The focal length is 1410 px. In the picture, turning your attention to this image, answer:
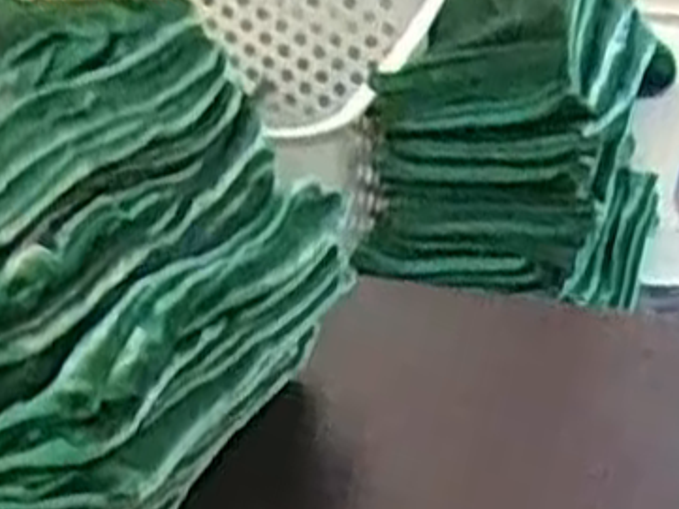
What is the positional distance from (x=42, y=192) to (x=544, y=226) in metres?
0.334

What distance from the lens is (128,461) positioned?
389 millimetres

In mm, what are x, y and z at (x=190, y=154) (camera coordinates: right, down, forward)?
(-49, -33, 480)

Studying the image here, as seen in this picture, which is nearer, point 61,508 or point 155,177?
point 61,508

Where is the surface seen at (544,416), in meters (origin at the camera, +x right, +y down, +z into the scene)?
(0.080, 0.063, 0.544)

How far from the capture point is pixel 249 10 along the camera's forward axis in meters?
0.904

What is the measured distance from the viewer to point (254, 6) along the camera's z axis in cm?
89.9

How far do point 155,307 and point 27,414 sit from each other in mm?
59

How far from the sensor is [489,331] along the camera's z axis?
0.572 meters

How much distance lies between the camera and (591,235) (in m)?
0.689

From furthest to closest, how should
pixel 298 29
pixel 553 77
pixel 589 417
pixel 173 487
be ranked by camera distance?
pixel 298 29, pixel 553 77, pixel 589 417, pixel 173 487

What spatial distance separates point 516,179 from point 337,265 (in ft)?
0.611

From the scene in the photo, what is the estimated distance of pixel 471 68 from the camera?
2.157ft

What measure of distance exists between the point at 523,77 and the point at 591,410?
6.80 inches

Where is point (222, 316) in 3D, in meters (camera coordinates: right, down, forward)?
(-0.037, 0.020, 0.451)

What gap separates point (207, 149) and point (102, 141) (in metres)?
0.072

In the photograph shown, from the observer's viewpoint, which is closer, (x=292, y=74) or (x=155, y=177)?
(x=155, y=177)

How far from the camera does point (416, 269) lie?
705 millimetres

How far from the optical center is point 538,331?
0.568 m

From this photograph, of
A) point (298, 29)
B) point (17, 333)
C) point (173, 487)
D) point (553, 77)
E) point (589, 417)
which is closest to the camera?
point (17, 333)

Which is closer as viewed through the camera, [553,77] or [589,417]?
[589,417]

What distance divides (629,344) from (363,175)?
19.0cm

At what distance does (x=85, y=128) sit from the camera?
424 mm
